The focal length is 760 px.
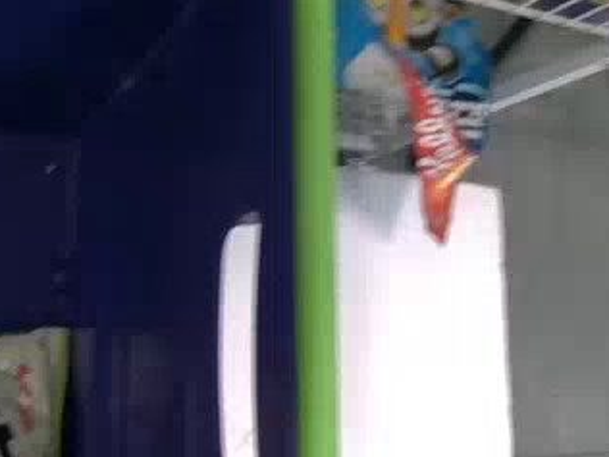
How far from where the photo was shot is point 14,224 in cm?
54.8

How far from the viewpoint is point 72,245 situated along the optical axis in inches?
22.17

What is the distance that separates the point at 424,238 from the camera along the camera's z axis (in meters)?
0.69

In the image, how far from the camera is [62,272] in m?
0.56

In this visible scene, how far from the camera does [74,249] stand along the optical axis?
1.846 feet

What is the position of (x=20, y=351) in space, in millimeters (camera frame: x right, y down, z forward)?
(-206, 90, 535)

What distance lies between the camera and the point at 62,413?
0.55 m

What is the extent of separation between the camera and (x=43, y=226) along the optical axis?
558mm

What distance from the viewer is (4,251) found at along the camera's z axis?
0.54 m

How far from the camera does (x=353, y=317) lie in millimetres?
648
